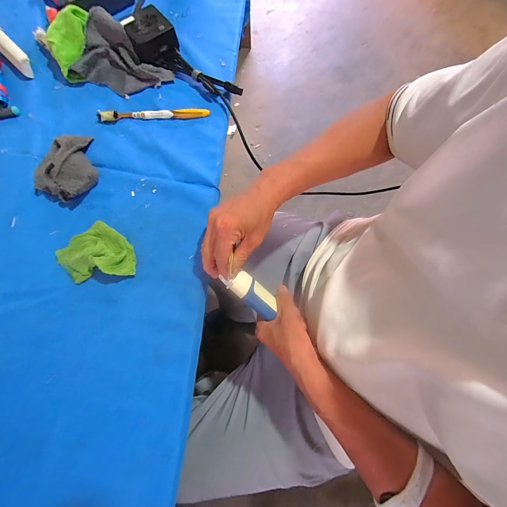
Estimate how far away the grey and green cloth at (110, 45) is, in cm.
45.8
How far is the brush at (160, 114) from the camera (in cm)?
44.5
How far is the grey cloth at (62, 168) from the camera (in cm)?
40.8
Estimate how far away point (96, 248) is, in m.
0.359
